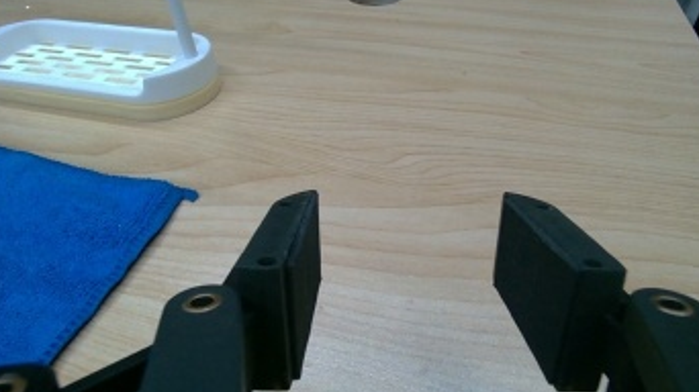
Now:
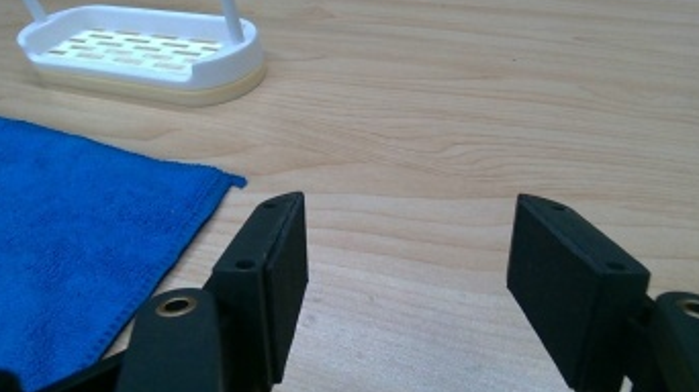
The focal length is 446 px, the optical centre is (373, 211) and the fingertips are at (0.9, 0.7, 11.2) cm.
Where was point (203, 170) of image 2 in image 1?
[154, 184]
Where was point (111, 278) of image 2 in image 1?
[53, 296]
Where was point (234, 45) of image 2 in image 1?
[186, 60]
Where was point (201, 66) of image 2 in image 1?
[153, 80]
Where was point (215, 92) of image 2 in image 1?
[168, 107]
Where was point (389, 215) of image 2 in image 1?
[340, 225]
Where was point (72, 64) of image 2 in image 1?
[18, 78]
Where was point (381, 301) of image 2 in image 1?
[330, 309]
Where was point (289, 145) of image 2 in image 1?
[242, 159]
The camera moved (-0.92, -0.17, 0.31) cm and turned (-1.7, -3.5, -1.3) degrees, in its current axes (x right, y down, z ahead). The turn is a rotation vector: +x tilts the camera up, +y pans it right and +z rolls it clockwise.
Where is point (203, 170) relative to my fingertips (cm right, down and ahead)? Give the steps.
Same point in image 1: (154, 184)
Lens distortion: small
With the camera's turn undone = (154, 184) rotated by (1.7, 3.5, 1.3) degrees = (187, 167)
Disparity in x = 187 - 203 = -16 px
Pixels from centre = 187 - 373 = -186 px
Depth = (focal length * move right - pixels from centre * move ahead) / disparity = (446 * (-0.92) - (-186) * 0.31) / (-16) = (-410.32 - (-57.66)) / (-16) = -352.66 / (-16) = 22.0 cm
Right of the camera = (x - centre x) * depth / focal length = (203 - 373) * 22.0 / 446 = -8.4 cm
Down from the camera = (y - centre y) * depth / focal length = (170 - 211) * 22.0 / 446 = -2.0 cm
Offset = (right, down, depth) - fingertips = (-8.4, -2.0, 22.0) - (0.9, 0.7, 11.2) = (-9.3, -2.7, 10.8) cm
Between the fingers? no
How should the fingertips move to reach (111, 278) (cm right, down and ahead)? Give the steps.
Same point in image 1: (53, 296)
Lens distortion: small
With the camera's turn undone = (53, 296) rotated by (1.7, 3.5, 1.3) degrees = (92, 273)
Disparity in x = 92 - 111 = -19 px
Pixels from centre = 92 - 373 = -281 px
Depth = (focal length * move right - pixels from centre * move ahead) / disparity = (446 * (-0.92) - (-281) * 0.31) / (-19) = (-410.32 - (-87.11)) / (-19) = -323.21 / (-19) = 17.0 cm
Right of the camera = (x - centre x) * depth / focal length = (111 - 373) * 17.0 / 446 = -10.0 cm
Down from the camera = (y - centre y) * depth / focal length = (278 - 211) * 17.0 / 446 = 2.6 cm
Offset = (right, down, depth) - fingertips = (-10.0, 2.6, 17.0) - (0.9, 0.7, 11.2) = (-10.9, 1.9, 5.8) cm
Between the fingers? no
